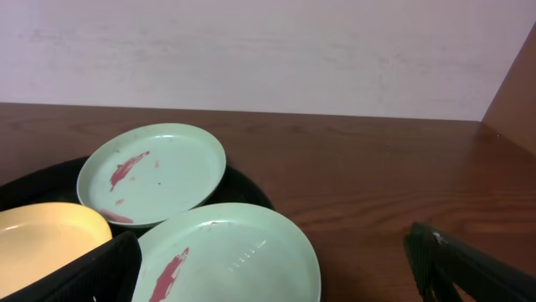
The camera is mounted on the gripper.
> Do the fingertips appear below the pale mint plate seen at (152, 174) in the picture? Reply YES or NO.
YES
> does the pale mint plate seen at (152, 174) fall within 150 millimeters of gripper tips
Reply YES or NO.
NO
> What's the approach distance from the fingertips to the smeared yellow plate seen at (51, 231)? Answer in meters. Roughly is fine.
0.15 meters
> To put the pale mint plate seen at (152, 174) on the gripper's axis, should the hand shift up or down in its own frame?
down
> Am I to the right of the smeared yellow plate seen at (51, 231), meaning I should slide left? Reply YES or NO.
YES
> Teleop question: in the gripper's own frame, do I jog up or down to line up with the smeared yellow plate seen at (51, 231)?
down
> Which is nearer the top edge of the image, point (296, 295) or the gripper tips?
the gripper tips
